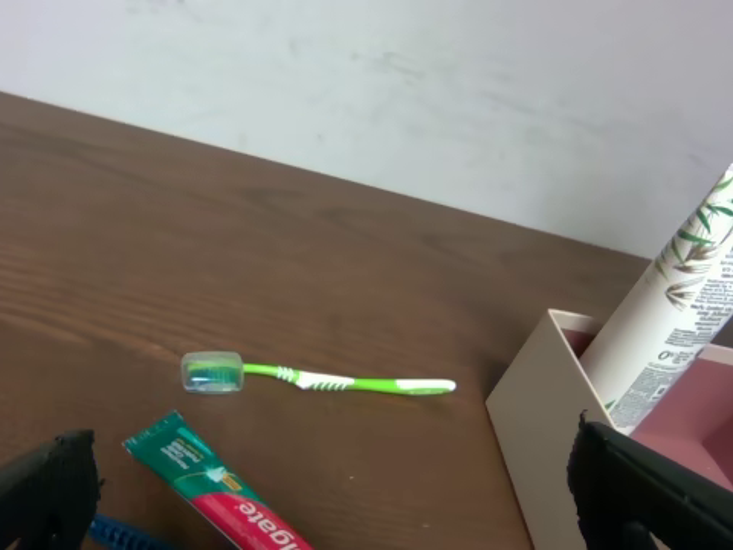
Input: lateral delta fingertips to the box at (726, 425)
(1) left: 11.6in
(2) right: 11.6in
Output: 2
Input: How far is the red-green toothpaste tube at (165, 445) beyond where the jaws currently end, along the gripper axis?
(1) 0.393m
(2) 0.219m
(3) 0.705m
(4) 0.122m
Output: 4
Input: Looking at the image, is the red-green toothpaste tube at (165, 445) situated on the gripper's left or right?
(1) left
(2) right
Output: 1
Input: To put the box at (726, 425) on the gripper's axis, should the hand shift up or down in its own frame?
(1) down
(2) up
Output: 1
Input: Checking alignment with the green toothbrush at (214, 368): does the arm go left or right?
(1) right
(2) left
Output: 2
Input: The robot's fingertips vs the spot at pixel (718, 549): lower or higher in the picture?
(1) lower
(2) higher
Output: 2
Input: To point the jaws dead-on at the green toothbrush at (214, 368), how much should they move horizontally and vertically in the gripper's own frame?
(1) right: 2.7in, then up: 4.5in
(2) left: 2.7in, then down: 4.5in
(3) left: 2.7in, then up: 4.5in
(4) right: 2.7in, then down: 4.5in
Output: 2
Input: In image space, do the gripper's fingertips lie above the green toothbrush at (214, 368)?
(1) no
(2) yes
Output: 1
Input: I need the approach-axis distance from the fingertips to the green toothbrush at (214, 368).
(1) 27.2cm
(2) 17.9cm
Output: 2
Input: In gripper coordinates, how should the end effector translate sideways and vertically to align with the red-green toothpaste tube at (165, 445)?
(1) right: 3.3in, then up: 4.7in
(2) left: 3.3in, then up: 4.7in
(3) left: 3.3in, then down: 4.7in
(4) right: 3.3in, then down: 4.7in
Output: 3
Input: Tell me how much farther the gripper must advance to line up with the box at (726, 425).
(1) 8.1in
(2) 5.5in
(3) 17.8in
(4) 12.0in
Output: 1
